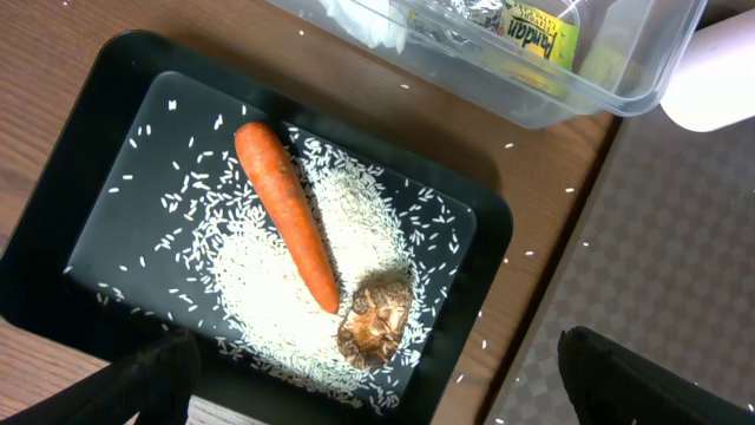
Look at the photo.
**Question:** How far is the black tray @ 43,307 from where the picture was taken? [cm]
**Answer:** The black tray @ 43,307 sits about 23.8 centimeters away.

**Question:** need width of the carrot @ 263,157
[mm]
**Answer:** Looks like 23 millimeters.

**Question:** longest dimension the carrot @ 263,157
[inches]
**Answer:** My estimate is 4.9 inches.

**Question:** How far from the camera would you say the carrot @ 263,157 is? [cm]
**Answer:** The camera is 23.9 centimeters from the carrot @ 263,157.

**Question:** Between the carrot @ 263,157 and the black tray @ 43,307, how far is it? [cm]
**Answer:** ~16.7 centimeters

